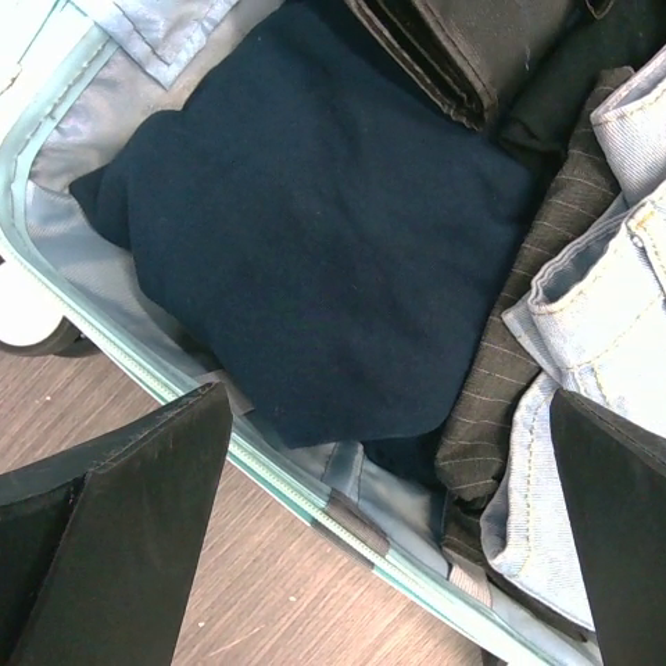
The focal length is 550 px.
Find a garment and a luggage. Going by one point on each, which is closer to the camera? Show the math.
Garment: pixel (328, 229), depth ≈ 23.7 cm
Luggage: pixel (61, 77), depth ≈ 20.9 cm
Depths: 20.9 < 23.7
Closer: luggage
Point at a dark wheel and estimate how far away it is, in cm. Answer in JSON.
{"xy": [18, 318], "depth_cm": 26.6}
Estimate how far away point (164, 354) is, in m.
0.22
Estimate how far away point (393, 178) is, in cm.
25.5
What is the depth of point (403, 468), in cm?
27.6
